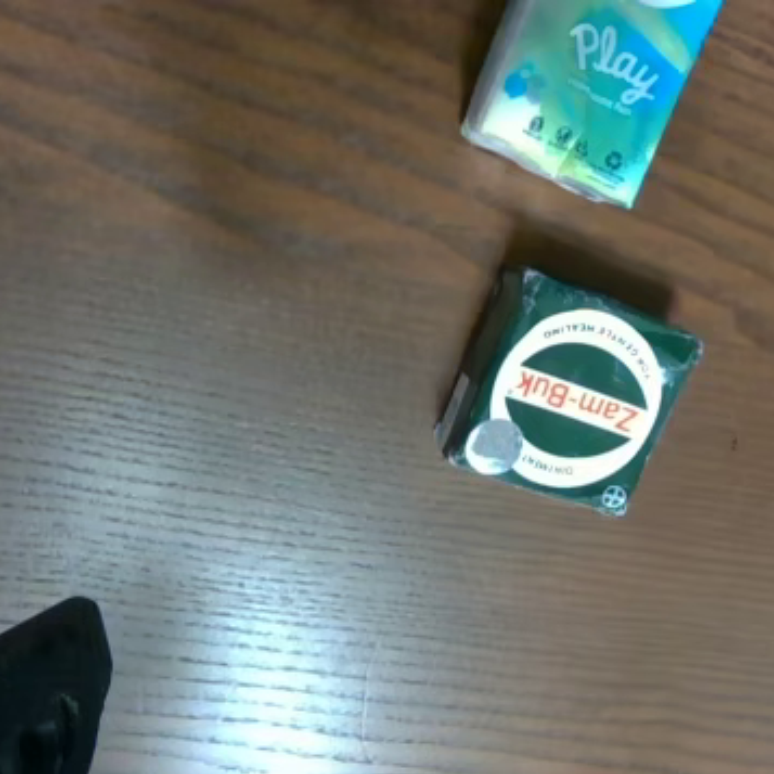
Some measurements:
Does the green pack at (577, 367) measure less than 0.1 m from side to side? Yep
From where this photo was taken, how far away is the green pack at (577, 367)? 0.209 m
